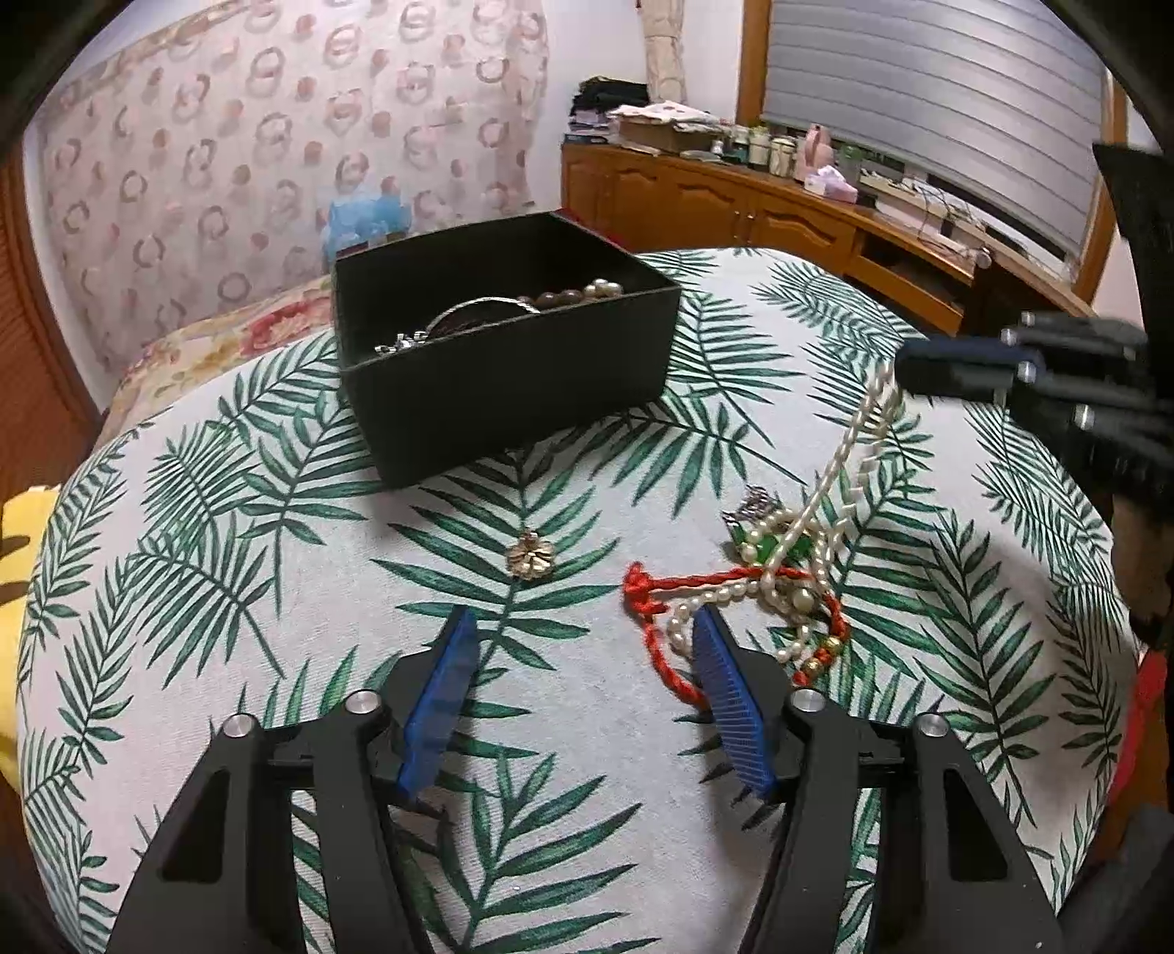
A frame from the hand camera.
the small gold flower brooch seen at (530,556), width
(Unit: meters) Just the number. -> 0.016
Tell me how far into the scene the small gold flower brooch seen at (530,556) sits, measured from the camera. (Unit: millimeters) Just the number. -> 141
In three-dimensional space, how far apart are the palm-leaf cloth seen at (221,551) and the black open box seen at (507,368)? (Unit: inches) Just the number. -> 5.5
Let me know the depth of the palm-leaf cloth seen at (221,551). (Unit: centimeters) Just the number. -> 13.9
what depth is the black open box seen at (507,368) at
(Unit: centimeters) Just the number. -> 14.7
